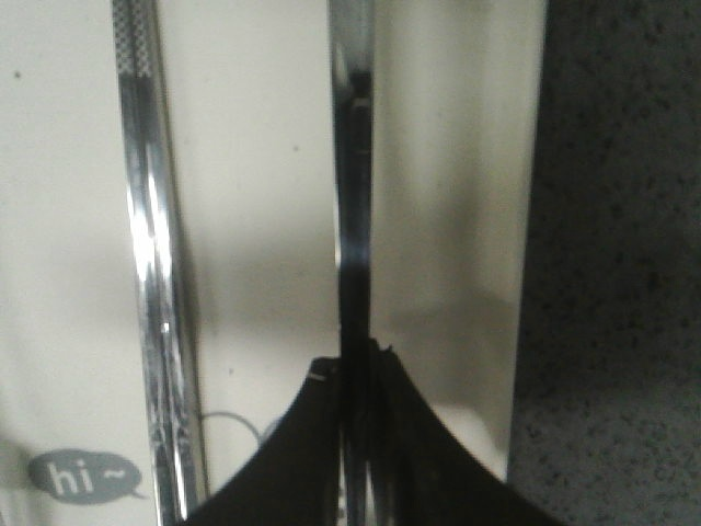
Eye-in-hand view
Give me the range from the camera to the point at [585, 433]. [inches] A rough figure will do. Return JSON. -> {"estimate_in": 6}
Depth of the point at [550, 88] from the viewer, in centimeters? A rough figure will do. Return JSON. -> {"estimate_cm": 12}
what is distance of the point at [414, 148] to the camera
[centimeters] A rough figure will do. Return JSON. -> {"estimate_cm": 12}
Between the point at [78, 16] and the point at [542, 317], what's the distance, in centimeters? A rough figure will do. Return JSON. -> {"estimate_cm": 13}
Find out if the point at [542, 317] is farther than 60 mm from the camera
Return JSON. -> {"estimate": true}
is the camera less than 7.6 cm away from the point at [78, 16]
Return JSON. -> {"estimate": false}
